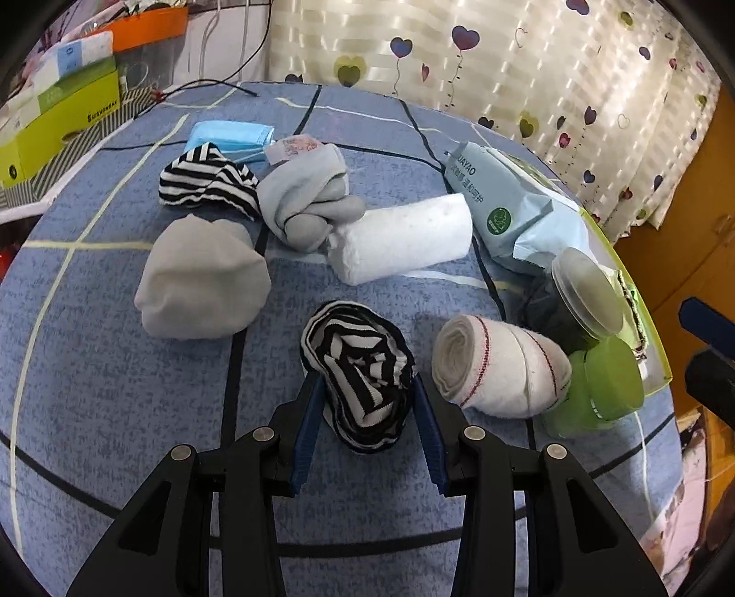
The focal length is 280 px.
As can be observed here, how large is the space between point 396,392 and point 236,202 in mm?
146

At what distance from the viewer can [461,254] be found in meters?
0.191

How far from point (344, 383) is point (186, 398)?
75mm

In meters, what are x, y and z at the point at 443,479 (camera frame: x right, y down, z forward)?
(0.022, 0.048, 0.066)

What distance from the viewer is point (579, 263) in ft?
0.501

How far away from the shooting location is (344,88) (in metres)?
0.422

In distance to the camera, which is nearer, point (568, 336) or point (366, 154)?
point (568, 336)

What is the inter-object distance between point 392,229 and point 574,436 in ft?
0.565

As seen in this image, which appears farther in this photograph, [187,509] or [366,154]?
[366,154]

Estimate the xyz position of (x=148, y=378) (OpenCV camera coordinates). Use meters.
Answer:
(-0.106, 0.034, 0.105)

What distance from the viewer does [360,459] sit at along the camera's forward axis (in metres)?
0.113

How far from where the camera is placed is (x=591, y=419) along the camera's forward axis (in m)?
0.111

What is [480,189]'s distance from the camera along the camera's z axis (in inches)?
8.79

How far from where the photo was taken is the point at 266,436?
75 mm

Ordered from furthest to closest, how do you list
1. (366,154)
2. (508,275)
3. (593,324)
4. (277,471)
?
(366,154), (508,275), (593,324), (277,471)

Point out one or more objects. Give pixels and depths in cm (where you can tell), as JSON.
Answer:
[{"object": "cream rolled sock", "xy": [499, 368], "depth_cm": 11.0}, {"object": "blue checked bedspread", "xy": [115, 391]}]

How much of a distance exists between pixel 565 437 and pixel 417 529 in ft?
0.366

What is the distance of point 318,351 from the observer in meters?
0.119
